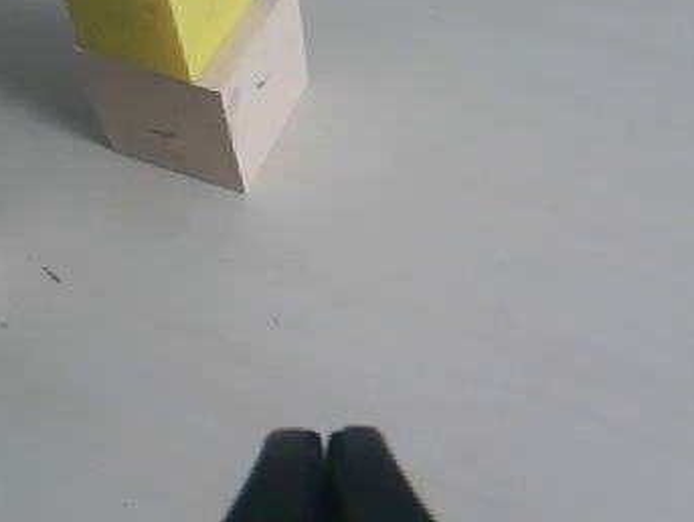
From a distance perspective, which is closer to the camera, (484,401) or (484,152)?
(484,401)

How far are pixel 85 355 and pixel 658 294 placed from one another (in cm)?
26.7

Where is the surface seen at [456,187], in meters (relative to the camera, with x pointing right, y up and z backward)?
(0.055, 0.037, -0.503)

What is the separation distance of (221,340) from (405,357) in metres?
0.086

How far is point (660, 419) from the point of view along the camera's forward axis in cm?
43.4

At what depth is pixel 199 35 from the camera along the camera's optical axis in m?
0.429

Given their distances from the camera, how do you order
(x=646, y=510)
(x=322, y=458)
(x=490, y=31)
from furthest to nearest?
(x=490, y=31) > (x=646, y=510) > (x=322, y=458)

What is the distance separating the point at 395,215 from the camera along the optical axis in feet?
1.629

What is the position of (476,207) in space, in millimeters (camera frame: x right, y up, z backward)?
(64, 27, -496)

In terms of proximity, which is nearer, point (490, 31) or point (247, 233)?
point (247, 233)

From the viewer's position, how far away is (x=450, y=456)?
431 millimetres

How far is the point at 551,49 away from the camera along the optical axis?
546mm

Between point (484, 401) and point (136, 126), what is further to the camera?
point (136, 126)

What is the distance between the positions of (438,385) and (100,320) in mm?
164

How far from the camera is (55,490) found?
17.12 inches

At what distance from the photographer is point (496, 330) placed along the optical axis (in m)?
0.460

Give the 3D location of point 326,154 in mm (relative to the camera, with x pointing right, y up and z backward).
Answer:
(-11, 56, -519)

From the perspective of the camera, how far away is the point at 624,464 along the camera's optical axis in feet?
1.394

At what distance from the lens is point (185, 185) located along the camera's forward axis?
1.689ft

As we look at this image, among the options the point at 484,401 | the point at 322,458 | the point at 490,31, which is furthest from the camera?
the point at 490,31

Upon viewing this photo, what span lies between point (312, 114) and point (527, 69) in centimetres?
11.9

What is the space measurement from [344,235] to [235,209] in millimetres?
59

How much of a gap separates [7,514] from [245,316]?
0.135 metres
